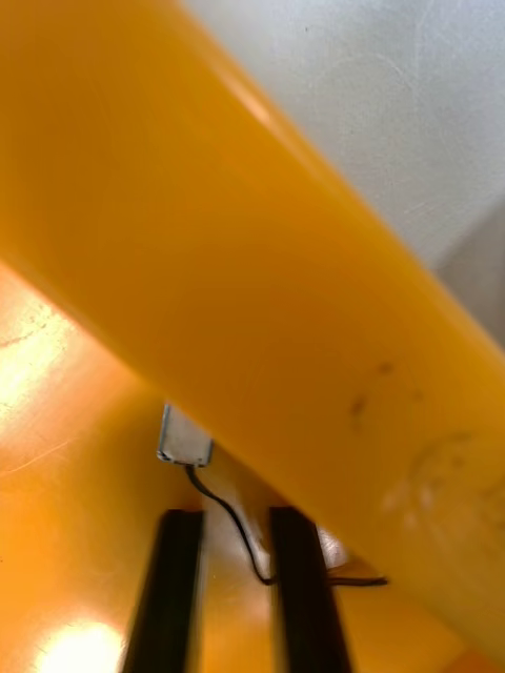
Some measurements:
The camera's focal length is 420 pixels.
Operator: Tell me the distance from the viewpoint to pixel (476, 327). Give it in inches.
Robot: It's about 3.8 inches away.
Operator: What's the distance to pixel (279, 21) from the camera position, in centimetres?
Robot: Around 7.9 centimetres.
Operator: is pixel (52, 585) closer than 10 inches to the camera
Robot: yes
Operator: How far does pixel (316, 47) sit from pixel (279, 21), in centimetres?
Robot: It comes to 0.9 centimetres.
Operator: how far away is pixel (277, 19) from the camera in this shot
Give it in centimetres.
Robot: Pixel (277, 19) sits about 7.9 centimetres away.
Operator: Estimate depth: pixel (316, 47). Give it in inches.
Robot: 3.2 inches or so.
